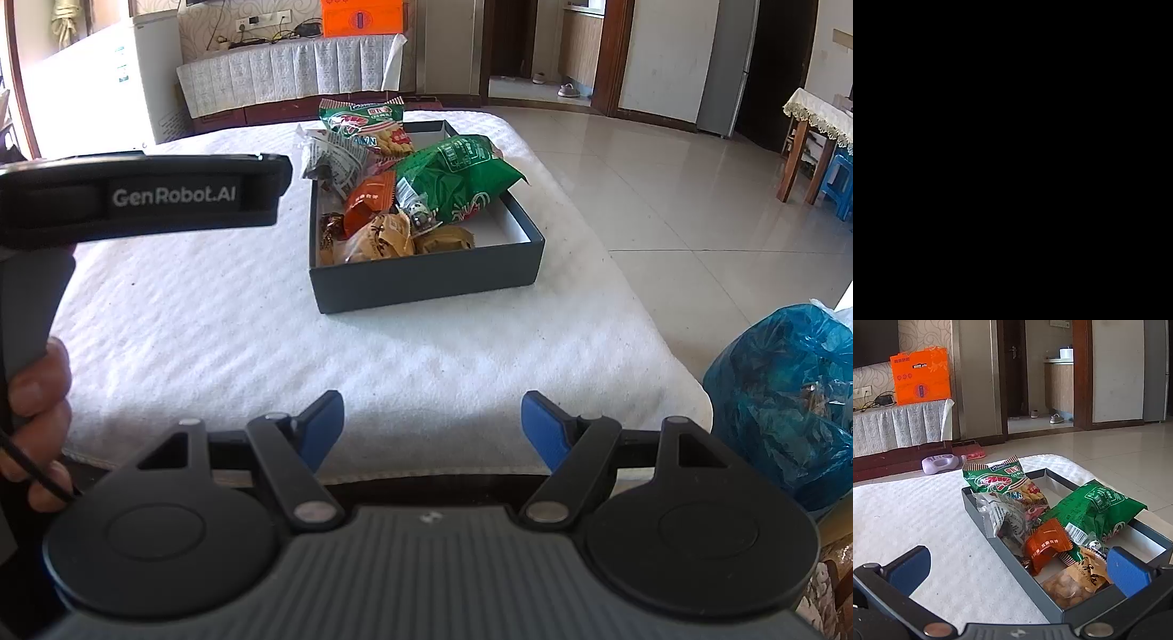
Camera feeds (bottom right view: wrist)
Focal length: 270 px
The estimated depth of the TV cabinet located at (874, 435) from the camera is 1.80 meters.
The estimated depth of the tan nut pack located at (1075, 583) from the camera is 0.26 meters.
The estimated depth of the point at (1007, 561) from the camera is 0.33 meters.
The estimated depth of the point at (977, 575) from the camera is 0.33 meters.
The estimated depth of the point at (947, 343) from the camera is 2.13 meters.
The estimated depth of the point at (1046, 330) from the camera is 3.61 meters.
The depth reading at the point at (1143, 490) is 1.53 meters.
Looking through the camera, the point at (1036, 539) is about 0.33 meters away.
